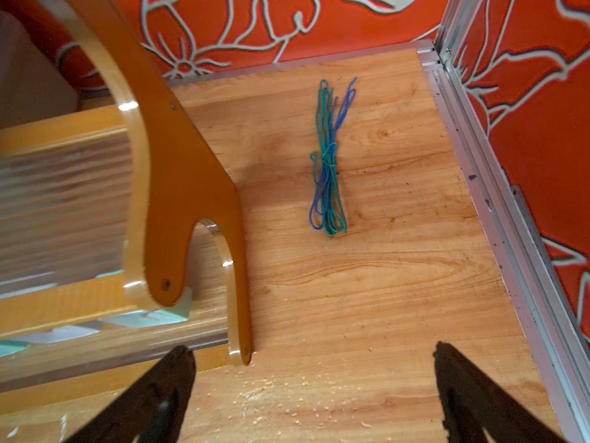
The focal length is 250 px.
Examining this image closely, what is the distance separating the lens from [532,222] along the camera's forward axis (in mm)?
302

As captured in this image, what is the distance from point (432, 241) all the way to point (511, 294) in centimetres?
10.1

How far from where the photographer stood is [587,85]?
22.1 cm

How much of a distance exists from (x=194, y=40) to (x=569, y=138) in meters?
0.522

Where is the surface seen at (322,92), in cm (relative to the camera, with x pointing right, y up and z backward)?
(4.3, 18.2, -37.1)

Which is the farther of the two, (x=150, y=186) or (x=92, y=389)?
(x=92, y=389)

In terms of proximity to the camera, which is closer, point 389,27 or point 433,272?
point 433,272

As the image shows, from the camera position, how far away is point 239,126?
387mm

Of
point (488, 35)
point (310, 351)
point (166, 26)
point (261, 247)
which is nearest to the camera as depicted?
point (310, 351)

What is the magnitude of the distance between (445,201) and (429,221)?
0.035 metres

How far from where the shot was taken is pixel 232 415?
25.6cm

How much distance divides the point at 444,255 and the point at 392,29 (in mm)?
364

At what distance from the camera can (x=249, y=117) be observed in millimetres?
391

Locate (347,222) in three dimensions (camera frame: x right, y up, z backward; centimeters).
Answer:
(6.6, -0.1, -31.0)

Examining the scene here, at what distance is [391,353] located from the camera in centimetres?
25.3

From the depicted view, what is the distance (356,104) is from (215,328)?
0.339 meters

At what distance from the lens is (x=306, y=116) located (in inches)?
14.78

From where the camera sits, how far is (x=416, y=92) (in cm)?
36.2

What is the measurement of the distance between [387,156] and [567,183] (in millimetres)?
194

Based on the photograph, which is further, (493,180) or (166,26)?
(166,26)

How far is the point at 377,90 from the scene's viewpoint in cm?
37.4

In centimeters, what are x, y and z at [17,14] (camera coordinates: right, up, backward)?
(-38.0, 26.5, -36.5)

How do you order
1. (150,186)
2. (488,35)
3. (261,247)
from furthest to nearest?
1. (488,35)
2. (261,247)
3. (150,186)
